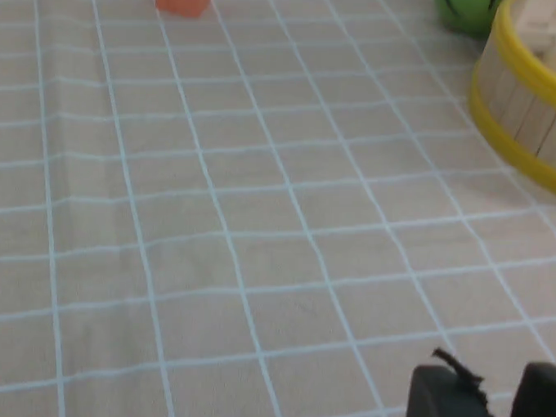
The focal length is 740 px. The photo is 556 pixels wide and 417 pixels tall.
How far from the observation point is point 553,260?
1.428ft

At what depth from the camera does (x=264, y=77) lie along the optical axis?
0.54 m

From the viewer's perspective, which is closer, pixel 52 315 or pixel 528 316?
pixel 52 315

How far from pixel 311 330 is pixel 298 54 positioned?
0.26 metres

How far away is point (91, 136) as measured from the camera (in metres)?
0.46

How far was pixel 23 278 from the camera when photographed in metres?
0.37

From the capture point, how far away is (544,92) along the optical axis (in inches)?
18.17

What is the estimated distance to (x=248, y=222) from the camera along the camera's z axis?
16.66 inches

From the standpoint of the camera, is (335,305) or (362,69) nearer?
(335,305)

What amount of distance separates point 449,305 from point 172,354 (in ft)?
0.49

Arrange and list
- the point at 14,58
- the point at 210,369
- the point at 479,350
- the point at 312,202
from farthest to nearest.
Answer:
the point at 14,58 → the point at 312,202 → the point at 479,350 → the point at 210,369

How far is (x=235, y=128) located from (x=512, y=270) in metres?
0.19

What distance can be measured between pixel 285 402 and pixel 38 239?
16.0 cm

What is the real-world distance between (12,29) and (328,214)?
0.930 feet

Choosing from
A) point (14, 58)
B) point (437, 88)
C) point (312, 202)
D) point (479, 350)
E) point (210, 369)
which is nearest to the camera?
point (210, 369)

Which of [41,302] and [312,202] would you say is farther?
[312,202]

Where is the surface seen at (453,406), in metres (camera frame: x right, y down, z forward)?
(0.024, 0.027, 0.103)

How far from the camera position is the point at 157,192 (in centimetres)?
43.2

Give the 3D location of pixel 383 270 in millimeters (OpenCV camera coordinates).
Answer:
(58, 34, 411)

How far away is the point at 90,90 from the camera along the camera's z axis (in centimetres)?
49.6

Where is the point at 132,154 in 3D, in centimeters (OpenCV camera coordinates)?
(-9.1, -3.4, 45.5)

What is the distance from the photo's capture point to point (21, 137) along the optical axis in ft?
1.48

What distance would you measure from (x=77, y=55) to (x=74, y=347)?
0.26 metres
